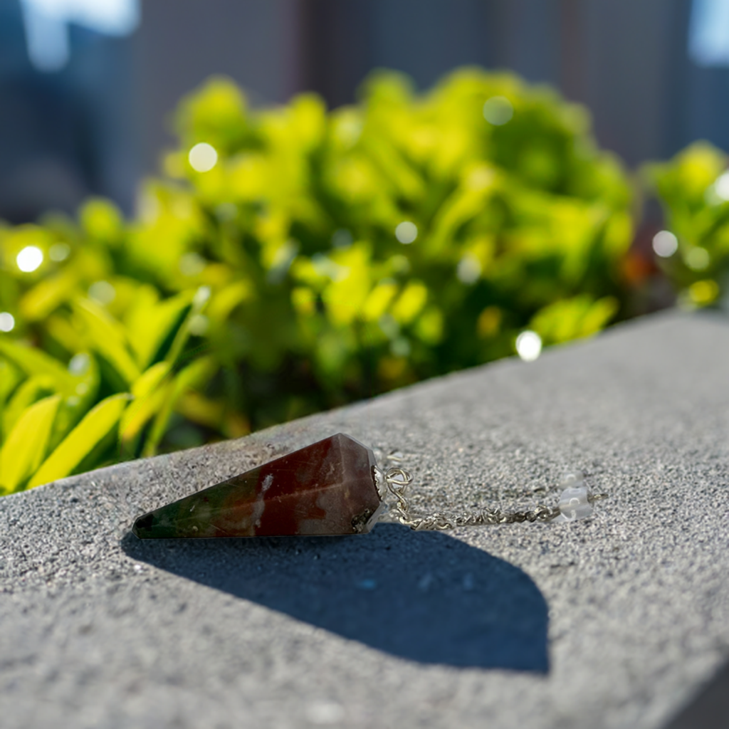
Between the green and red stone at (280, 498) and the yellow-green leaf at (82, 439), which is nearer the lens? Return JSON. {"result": "green and red stone"}
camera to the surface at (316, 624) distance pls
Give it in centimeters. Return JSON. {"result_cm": 16.4}
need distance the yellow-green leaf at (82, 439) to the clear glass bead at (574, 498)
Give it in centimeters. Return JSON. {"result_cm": 9.3}
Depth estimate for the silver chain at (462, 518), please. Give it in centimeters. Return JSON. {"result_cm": 19.6}
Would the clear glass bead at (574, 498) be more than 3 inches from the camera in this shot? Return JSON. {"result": true}
